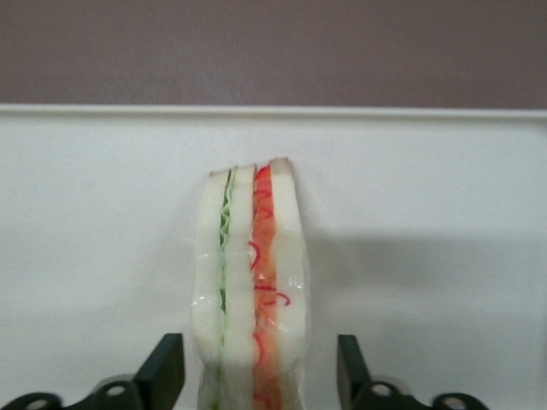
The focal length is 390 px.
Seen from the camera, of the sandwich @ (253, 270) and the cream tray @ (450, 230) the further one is the cream tray.
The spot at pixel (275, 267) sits 0.164 m from the camera.
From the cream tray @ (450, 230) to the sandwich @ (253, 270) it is 0.124 m.
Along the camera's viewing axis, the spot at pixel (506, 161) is 0.215 m out.
